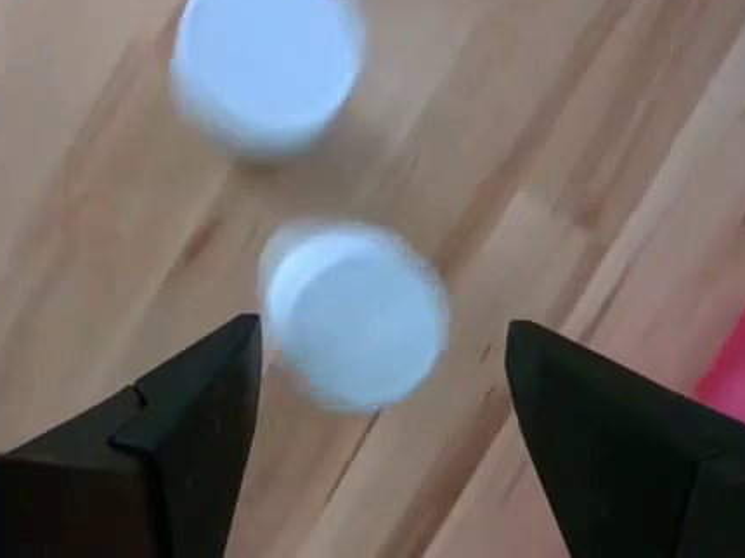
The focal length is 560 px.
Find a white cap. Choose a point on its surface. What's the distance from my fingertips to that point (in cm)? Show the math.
Where the fingertips would meet: pixel (394, 349), depth ≈ 11.0 cm
White cap: pixel (271, 35), depth ≈ 11.0 cm
Ahead = object depth - fingertip depth = 11.0 - 11.0 = 0.0 cm
Right of the fingertips ≈ -2.4 cm
Down from the fingertips ≈ -6.1 cm
Distance = sqrt(ahead^2 + right^2 + down^2) = sqrt(0.0^2 + (-2.4)^2 + (-6.1)^2) = 6.6 cm
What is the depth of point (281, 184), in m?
0.183
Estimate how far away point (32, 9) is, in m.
0.163
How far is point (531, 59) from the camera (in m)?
0.194
